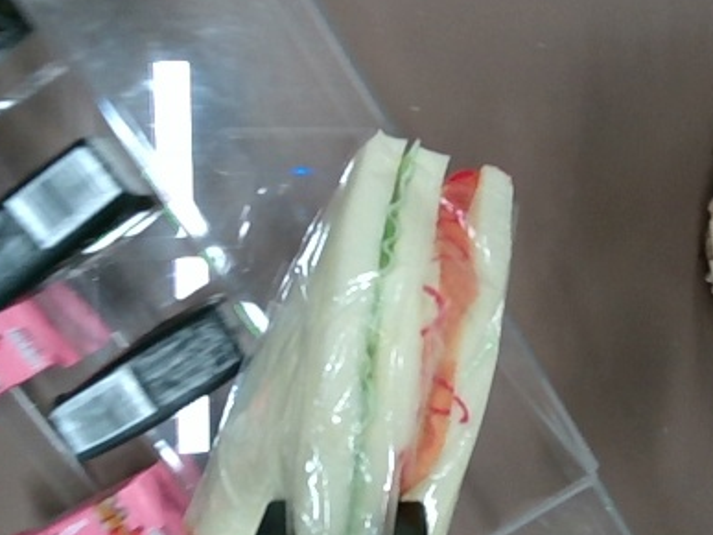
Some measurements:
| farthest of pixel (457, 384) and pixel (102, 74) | pixel (102, 74) |
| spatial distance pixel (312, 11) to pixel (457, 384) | 131 mm |
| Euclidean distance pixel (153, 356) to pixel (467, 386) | 128 mm |
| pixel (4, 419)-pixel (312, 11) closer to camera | pixel (312, 11) |
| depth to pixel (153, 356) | 253 mm |
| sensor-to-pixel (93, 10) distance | 229 mm |
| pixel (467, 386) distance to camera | 170 mm |
